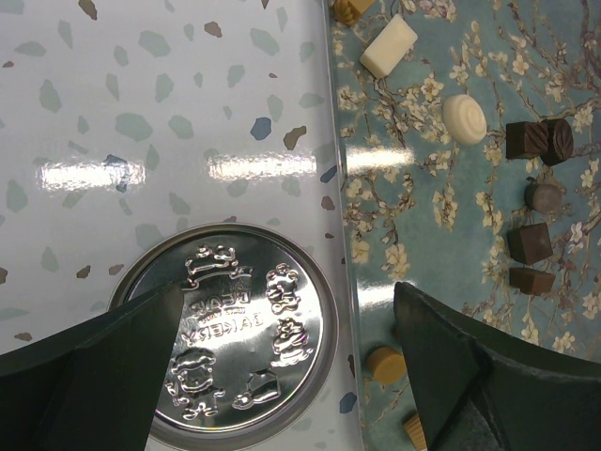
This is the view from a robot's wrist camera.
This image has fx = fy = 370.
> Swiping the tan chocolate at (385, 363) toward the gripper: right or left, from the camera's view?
left
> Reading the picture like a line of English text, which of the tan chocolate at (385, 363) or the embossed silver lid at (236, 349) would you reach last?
the tan chocolate
